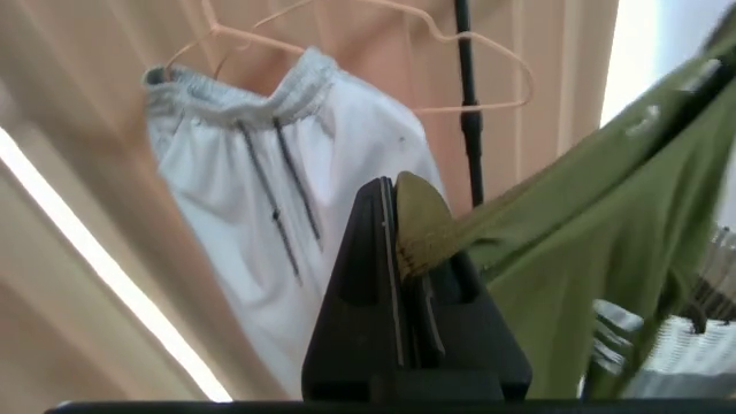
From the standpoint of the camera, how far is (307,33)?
2.011 feet

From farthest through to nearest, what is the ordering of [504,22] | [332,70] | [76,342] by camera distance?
1. [504,22]
2. [76,342]
3. [332,70]

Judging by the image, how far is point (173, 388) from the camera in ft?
2.27

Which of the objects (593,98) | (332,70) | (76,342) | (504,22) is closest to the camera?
(332,70)

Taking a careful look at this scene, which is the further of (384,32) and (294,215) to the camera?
(384,32)

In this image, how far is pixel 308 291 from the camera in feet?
1.71

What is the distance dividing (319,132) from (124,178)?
0.33 metres

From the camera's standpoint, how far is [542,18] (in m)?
0.90

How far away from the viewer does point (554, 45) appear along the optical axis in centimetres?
95.7

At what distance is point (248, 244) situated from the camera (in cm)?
50.1

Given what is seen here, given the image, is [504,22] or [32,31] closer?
[32,31]

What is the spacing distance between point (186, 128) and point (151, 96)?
4.7cm

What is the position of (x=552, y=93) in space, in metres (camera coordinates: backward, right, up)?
(-1.029, 0.522, 0.306)

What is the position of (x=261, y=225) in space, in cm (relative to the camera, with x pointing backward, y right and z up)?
(-47.6, -12.9, -2.7)

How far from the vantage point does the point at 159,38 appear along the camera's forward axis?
493 mm

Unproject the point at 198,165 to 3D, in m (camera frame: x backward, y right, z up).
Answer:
(-0.444, -0.196, 0.047)

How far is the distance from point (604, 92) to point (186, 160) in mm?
1252

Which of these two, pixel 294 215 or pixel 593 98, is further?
pixel 593 98

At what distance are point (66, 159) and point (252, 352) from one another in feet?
1.58

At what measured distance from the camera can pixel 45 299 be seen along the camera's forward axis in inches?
21.46

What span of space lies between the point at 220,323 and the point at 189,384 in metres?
0.14

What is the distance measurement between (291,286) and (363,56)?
1.395 feet

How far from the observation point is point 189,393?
73.7cm
